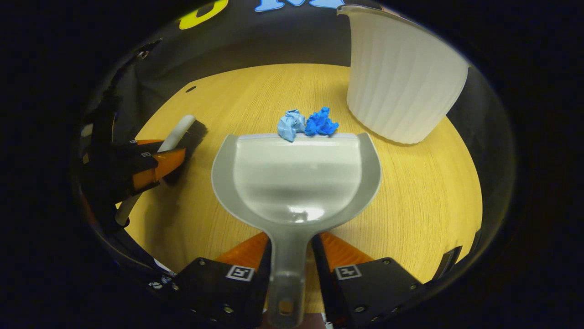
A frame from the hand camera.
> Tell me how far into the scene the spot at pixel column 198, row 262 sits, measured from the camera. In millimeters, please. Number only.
61
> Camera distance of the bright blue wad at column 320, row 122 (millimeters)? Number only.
169
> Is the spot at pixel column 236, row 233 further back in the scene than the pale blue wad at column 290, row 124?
No.
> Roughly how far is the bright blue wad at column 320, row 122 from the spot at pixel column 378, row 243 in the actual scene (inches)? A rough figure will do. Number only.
7
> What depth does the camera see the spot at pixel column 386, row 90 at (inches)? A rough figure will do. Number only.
5
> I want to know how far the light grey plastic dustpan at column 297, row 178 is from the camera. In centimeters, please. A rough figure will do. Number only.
17
